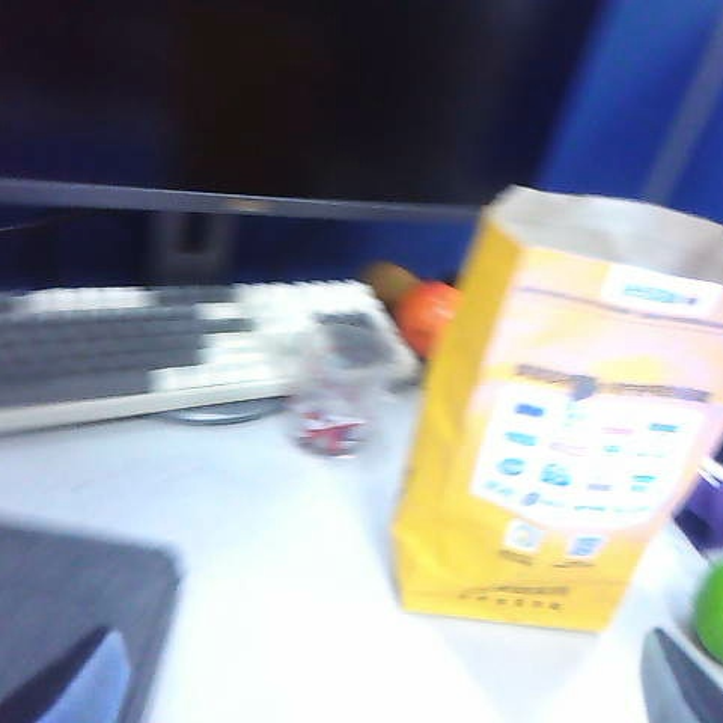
**Question:** Robot self-check: advance 400 mm in gripper direction; still short of the bag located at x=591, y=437? Return a boolean.
**Answer:** false

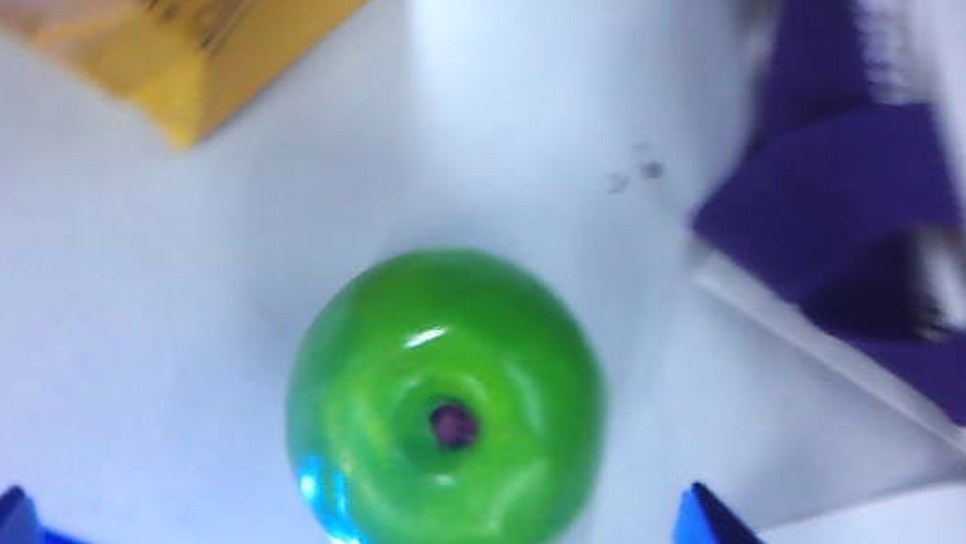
**Question:** Robot self-check: advance 150 mm in gripper direction; still short of the apple? Return a boolean.
**Answer:** false

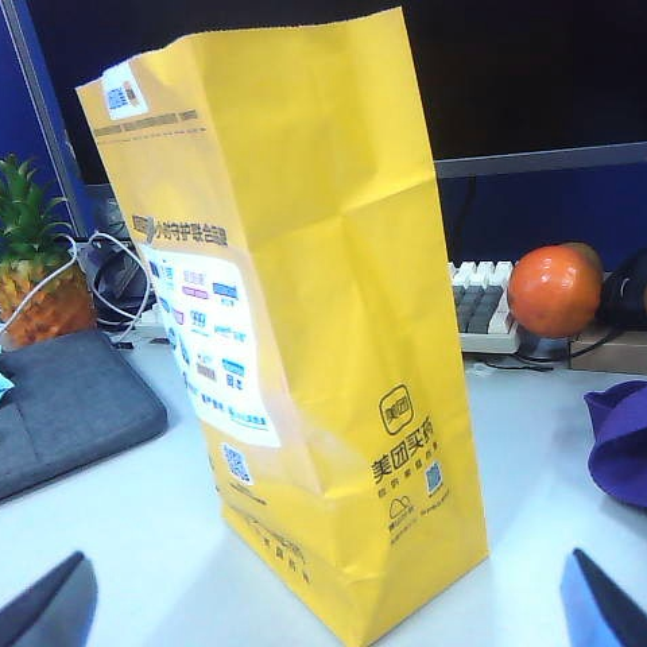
**Question:** Robot self-check: advance 220 mm in gripper direction; still short of the bag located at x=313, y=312? Return a boolean.
**Answer:** false

